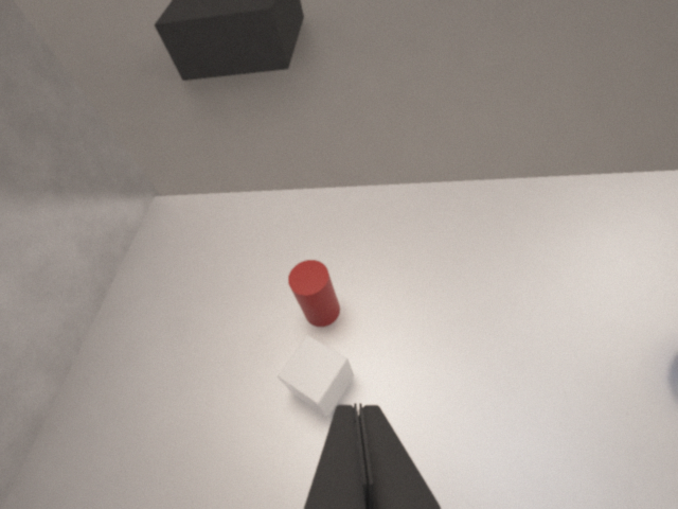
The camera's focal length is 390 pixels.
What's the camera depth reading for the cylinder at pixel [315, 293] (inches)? 14.5 inches, roughly.
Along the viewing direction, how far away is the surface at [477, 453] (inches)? Roughly 13.2 inches from the viewpoint.
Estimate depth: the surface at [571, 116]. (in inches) About 58.0 inches.
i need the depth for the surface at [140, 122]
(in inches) Around 76.5 inches.
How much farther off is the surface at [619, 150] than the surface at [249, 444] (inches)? By about 38.3 inches.
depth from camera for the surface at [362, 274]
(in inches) About 18.0 inches from the camera.
